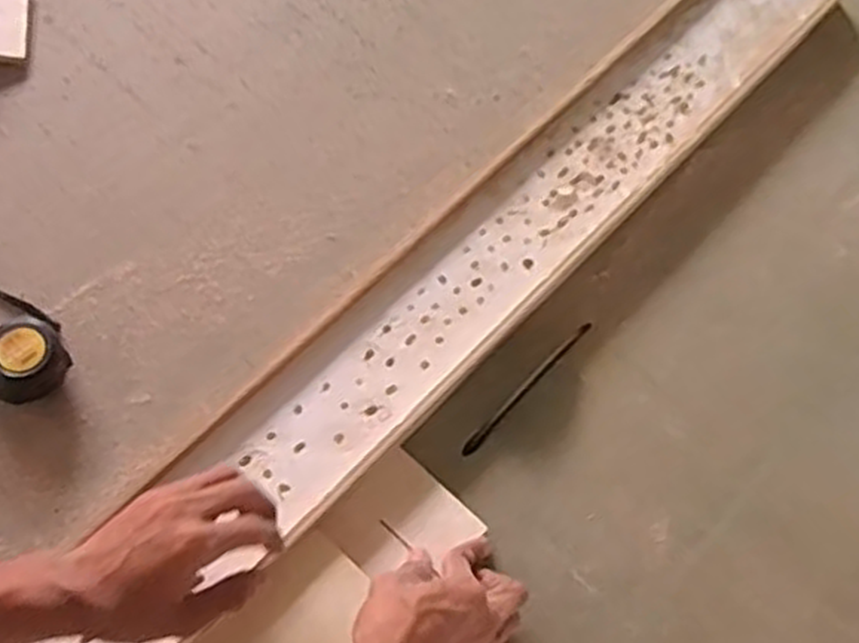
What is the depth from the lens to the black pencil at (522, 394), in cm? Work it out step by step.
Edge pixels: (590, 322), (462, 456)
Physical span across the line of sight: about 14.9 cm
Span in pixels = sqrt((590 - 462)^2 + (456 - 322)^2) = 185 px
Focal length: about 890 px
Depth = focal length * physical span / span in pixels = 890 * 14.9 / 185 = 71.7 cm
